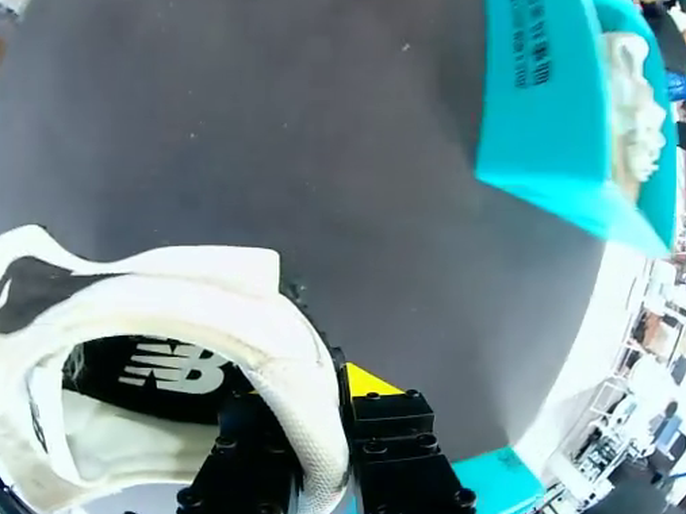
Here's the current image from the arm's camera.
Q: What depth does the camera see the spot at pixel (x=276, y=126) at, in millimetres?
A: Somewhere near 200 millimetres.
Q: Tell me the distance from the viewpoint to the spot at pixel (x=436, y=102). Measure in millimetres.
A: Roughly 219 millimetres from the viewpoint.
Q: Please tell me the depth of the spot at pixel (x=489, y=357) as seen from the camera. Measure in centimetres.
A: Roughly 30.6 centimetres.
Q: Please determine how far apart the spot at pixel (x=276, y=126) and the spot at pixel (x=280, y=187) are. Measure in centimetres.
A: About 4.9 centimetres apart.
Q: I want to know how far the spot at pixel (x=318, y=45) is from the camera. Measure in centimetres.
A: The camera is 18.8 centimetres from the spot at pixel (x=318, y=45).
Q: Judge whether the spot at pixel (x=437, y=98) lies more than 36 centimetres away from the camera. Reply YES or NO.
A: NO
